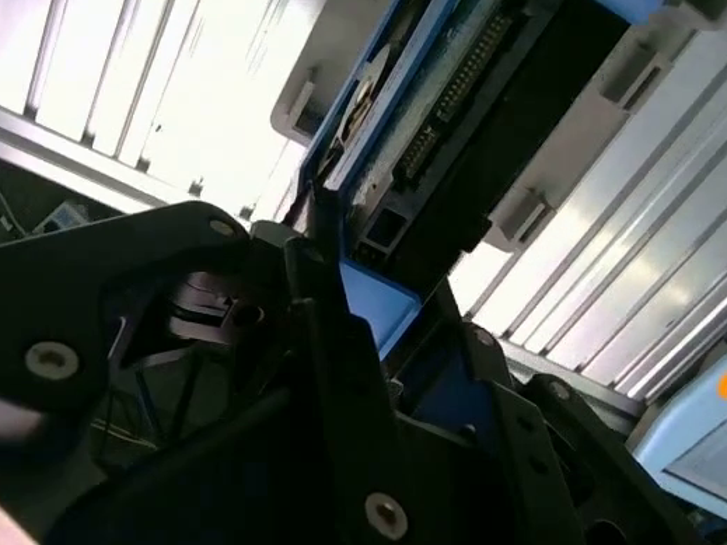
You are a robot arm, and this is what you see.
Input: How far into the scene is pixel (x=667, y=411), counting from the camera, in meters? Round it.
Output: 0.48
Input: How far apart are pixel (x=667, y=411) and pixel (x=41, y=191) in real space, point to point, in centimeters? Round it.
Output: 130
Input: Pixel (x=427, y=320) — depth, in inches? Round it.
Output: 5
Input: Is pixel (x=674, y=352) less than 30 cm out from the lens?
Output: no
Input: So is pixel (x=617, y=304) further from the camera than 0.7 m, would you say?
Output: no
